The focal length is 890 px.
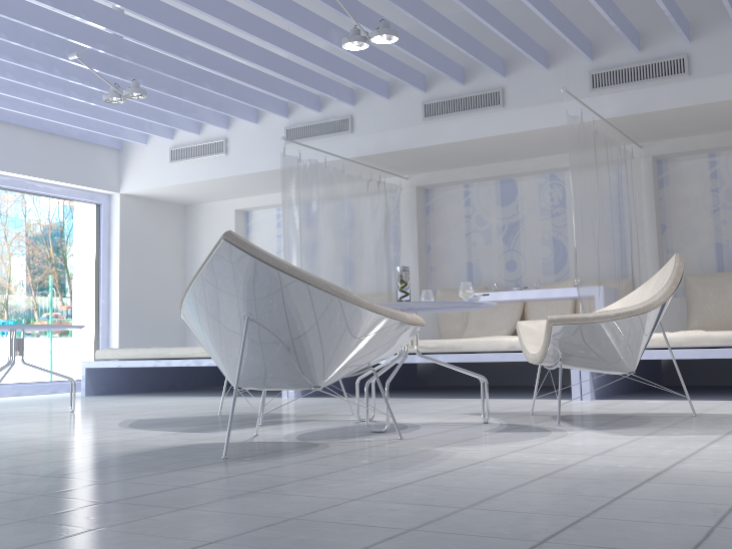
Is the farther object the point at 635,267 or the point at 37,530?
the point at 635,267

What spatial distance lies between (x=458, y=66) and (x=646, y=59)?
146 cm

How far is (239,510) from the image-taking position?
196 cm

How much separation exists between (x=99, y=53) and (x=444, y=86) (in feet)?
8.95

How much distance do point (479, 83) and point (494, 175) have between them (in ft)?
3.88

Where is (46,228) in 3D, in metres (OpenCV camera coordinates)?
(-3.78, -0.54, 10.44)

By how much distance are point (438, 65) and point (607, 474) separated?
4858 millimetres

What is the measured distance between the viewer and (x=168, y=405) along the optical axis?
6079 mm

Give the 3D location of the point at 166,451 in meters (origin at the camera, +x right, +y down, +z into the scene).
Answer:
(-0.71, 0.63, 3.19)

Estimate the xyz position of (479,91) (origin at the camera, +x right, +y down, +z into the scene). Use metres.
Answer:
(0.91, -1.47, 7.08)

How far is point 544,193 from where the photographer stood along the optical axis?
26.4ft

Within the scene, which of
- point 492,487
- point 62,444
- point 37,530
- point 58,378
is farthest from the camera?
point 58,378

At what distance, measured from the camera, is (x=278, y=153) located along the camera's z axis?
318 inches

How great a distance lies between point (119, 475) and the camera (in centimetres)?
258

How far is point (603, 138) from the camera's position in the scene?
6401mm

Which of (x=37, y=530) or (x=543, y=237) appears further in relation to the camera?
(x=543, y=237)

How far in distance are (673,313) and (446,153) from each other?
2280mm

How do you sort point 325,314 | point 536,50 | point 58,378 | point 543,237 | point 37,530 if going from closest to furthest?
1. point 37,530
2. point 325,314
3. point 536,50
4. point 543,237
5. point 58,378

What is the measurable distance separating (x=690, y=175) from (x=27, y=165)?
586cm

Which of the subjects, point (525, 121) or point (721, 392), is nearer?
point (721, 392)

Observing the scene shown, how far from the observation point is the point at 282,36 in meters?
6.20

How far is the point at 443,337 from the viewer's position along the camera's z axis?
8.06 meters

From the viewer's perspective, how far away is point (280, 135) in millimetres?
8083
